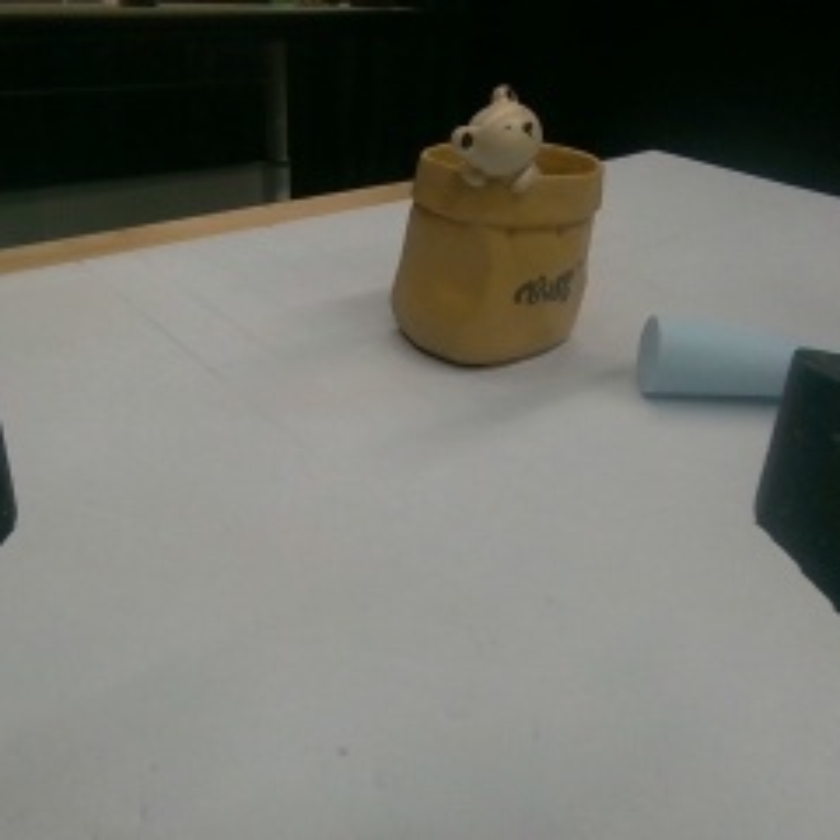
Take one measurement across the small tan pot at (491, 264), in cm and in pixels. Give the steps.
True span ≈ 7.4 cm
Edges: (409, 237), (585, 267)
Apparent span = √((585 − 409)² + (267 − 237)²) = 179 px
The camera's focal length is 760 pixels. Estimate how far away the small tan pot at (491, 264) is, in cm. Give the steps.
Distance = focal length × true span / apparent span = 760 × 7.4 / 179 = 31.4 cm
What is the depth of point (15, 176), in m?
1.596
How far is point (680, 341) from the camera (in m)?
0.287
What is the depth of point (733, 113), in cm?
87.4
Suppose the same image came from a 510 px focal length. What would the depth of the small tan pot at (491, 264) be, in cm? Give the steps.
Distance = focal length × true span / apparent span = 510 × 7.4 / 179 = 21.1 cm
